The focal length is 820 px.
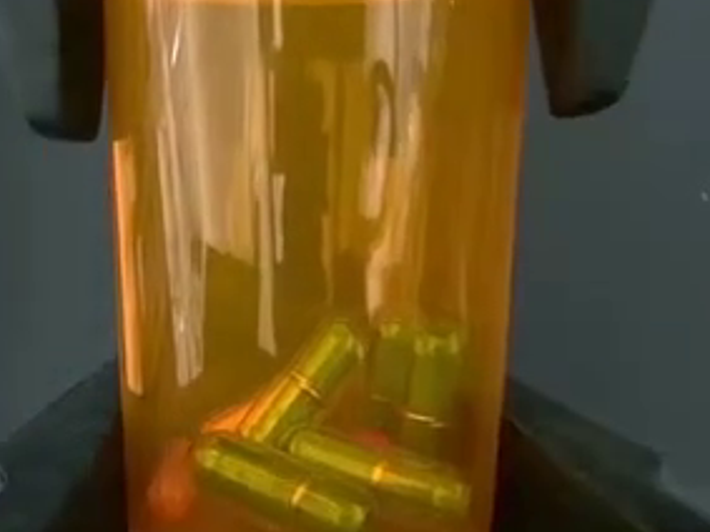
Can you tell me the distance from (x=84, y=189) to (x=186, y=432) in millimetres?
239

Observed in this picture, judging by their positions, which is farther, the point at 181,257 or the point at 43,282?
the point at 43,282

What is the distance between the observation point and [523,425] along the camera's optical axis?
86mm

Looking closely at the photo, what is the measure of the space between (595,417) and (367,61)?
0.650 feet

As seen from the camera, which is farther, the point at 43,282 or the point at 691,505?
the point at 43,282

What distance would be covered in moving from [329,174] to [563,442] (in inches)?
1.40

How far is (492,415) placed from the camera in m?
0.081

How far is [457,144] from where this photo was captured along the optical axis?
0.071 meters

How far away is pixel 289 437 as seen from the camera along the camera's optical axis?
7.2cm

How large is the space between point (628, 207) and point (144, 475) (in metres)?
0.223

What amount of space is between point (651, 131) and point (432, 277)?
0.231 metres

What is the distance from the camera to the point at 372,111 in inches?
2.63

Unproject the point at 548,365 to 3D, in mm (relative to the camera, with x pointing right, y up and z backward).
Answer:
(55, -29, -251)

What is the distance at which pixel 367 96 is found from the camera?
0.218 feet

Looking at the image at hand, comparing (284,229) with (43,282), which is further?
(43,282)

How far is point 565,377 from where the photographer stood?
0.249 meters

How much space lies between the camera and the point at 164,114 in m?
0.069

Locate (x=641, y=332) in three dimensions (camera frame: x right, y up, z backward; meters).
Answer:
(0.081, -0.019, -0.253)

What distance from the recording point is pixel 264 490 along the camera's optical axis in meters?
0.072

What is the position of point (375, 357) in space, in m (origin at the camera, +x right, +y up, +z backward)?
(0.001, -0.008, -0.072)
